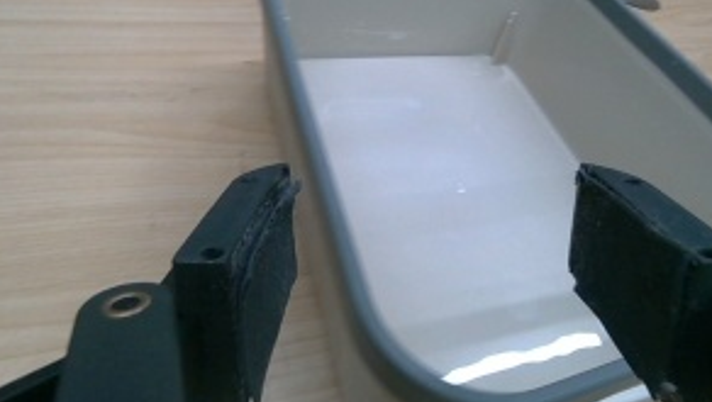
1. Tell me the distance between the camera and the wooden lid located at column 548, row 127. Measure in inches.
No wooden lid visible
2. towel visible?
No
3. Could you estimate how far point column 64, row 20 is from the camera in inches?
Approximately 13.4 inches
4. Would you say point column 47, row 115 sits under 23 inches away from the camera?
Yes
